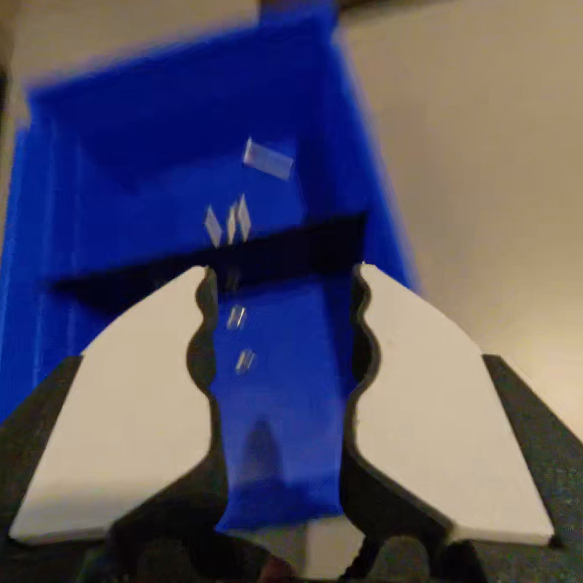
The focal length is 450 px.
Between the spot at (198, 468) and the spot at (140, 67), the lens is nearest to the spot at (198, 468).
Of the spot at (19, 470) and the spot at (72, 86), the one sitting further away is the spot at (72, 86).
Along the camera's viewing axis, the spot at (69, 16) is 20.1 inches out.
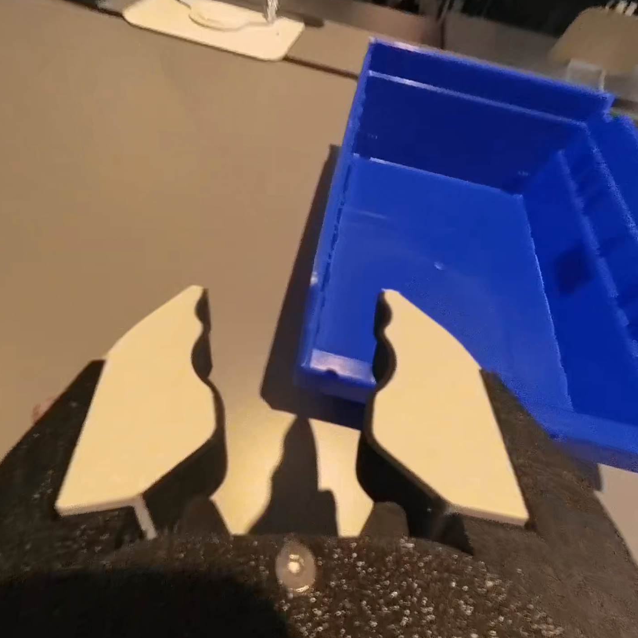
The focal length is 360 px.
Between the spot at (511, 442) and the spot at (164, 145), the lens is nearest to the spot at (511, 442).
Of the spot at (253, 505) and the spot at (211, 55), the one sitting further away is the spot at (211, 55).
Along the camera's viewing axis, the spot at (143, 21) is 18.2 inches out.
